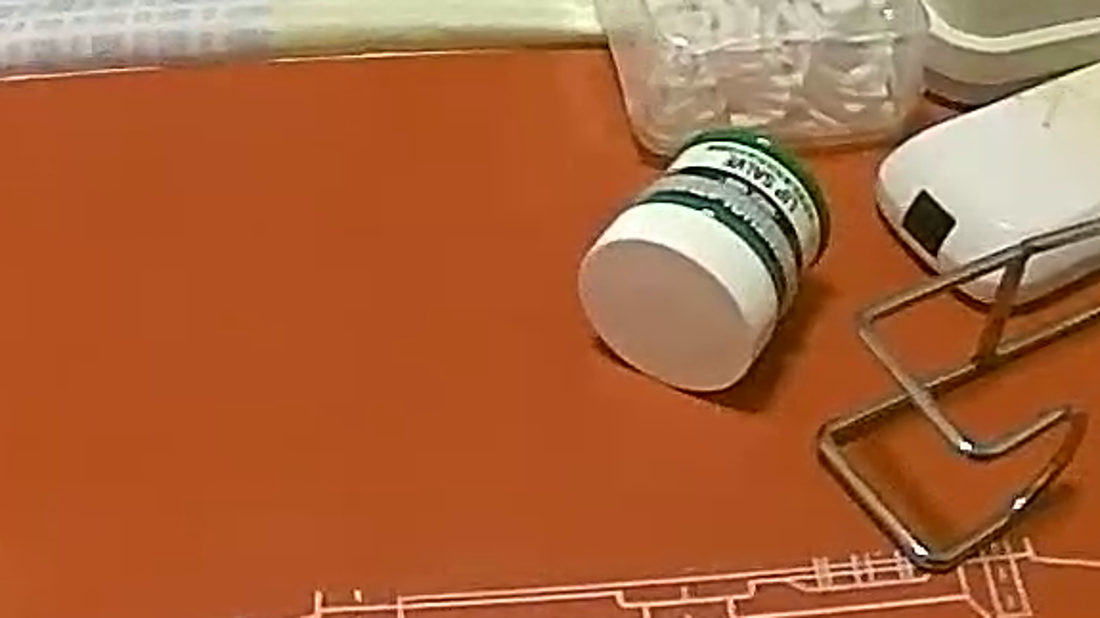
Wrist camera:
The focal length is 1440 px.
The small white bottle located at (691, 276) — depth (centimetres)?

21.6

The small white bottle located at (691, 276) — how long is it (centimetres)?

4.2

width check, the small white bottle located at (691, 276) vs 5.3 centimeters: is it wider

no

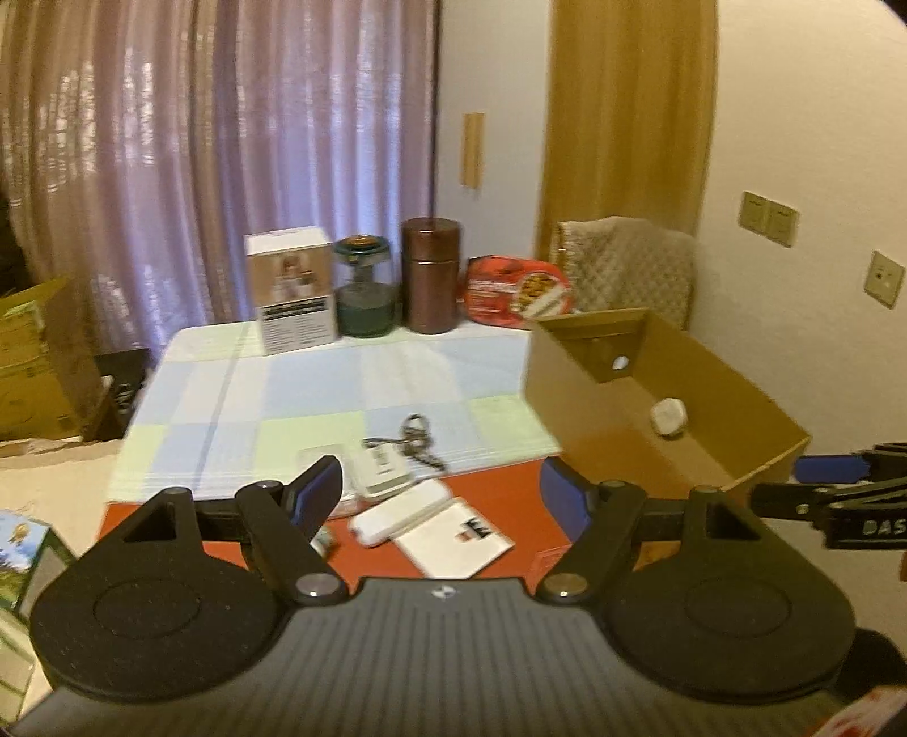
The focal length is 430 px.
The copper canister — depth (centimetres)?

68.0

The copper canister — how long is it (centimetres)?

20.4

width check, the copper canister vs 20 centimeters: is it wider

no

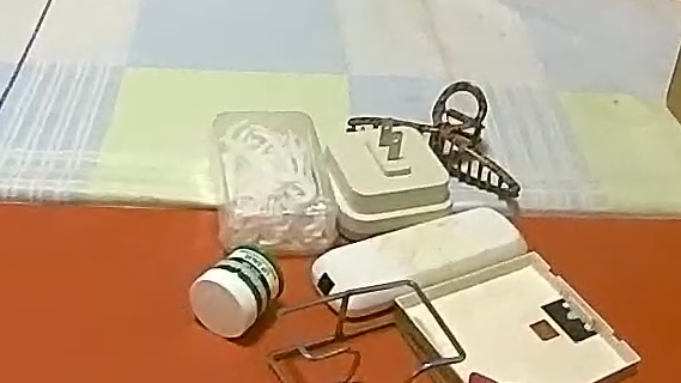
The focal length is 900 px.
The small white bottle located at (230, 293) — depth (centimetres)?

38.6

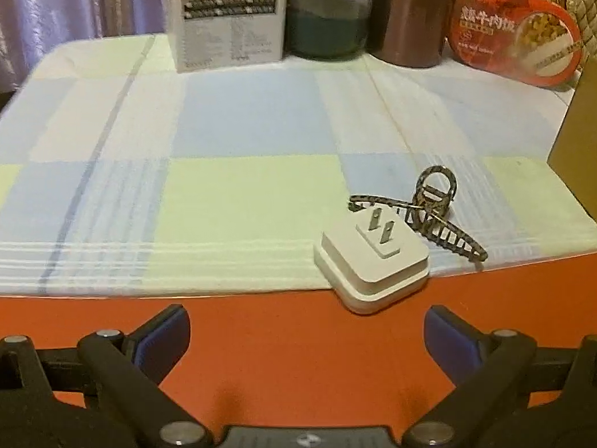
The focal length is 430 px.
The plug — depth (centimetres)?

25.7

